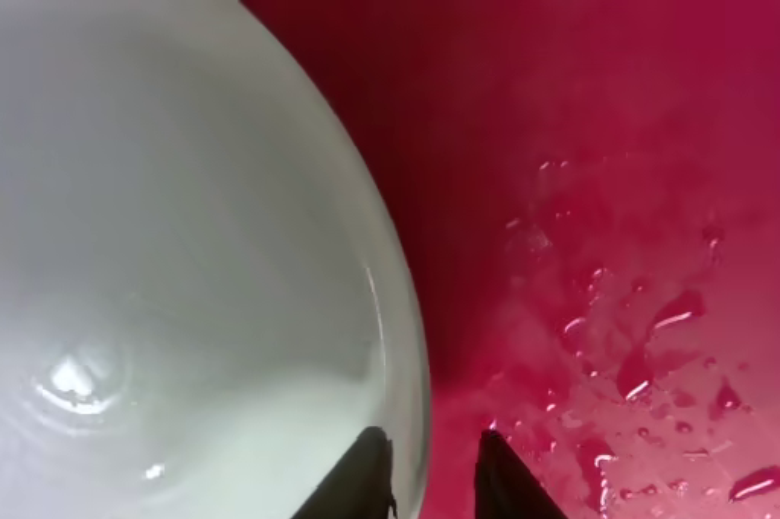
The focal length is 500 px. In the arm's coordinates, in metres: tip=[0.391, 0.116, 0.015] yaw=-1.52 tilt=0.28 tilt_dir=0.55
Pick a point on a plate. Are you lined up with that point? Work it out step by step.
Plate: pixel (143, 229)
Spot straight below the gripper: (441, 401)
Offset right in the picture: about -0.069 m
Offset up in the picture: about 0.041 m
Picture right, in the arm's axes = (cos(yaw), sin(yaw)) = (cos(-1.52), sin(-1.52)) = (0.051, -0.999)
Picture up, in the arm's axes = (-sin(yaw), cos(yaw)) = (0.999, 0.051)
Move = offset right * picture right + offset up * picture up = -0.069 * (0.051, -0.999) + 0.041 * (0.999, 0.051) = (0.037, 0.071) m
New position = tip + move = (0.391, 0.116) + (0.037, 0.071) = (0.428, 0.187) m
Length of the move = sqrt(0.037^2 + 0.071^2) = 0.080 m
Lined up (within 0.02 m)? 0.080 >= 0.02, so no
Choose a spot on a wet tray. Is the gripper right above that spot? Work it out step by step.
Wet tray: pixel (678, 200)
Spot straight below the gripper: (441, 401)
Offset right in the picture: about 0.048 m
Offset up in the picture: about 0.048 m
Picture right, in the arm's axes = (cos(yaw), sin(yaw)) = (cos(-1.52), sin(-1.52)) = (0.051, -0.999)
Picture up, in the arm's axes = (-sin(yaw), cos(yaw)) = (0.999, 0.051)
Move = offset right * picture right + offset up * picture up = 0.048 * (0.051, -0.999) + 0.048 * (0.999, 0.051) = (0.050, -0.046) m
New position = tip + move = (0.391, 0.116) + (0.050, -0.046) = (0.441, 0.070) m
Length of the move = sqrt(0.050^2 + (-0.046)^2) = 0.068 m
Lined up (within 0.02 m)? 0.068 >= 0.02, so no
